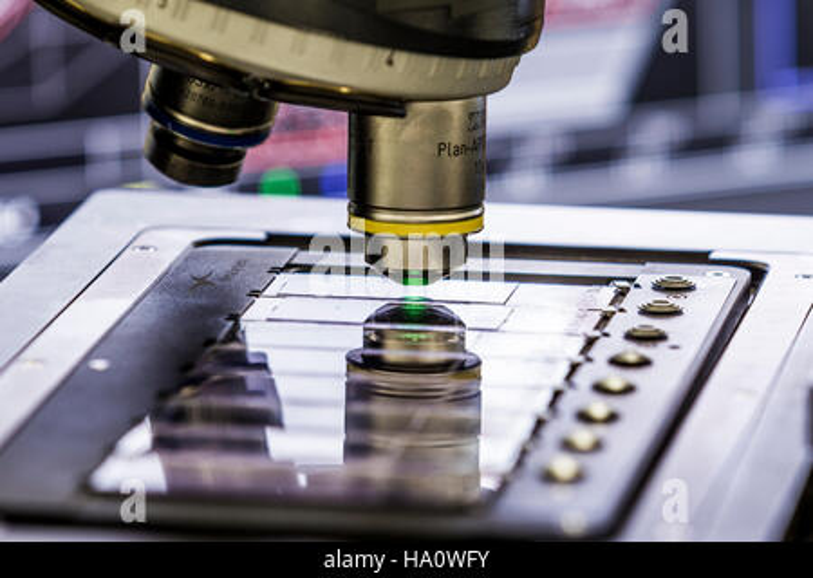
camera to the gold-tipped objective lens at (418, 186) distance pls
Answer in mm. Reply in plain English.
Maybe 587 mm.
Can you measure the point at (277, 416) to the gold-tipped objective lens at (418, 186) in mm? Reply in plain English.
Straight line: 67 mm.
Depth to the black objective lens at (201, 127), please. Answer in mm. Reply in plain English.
Maybe 615 mm.
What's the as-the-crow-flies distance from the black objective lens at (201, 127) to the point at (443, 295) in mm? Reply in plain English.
About 87 mm apart.
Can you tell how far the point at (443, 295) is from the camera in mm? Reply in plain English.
659 mm or so.
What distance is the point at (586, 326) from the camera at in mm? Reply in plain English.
Estimated at 621 mm.
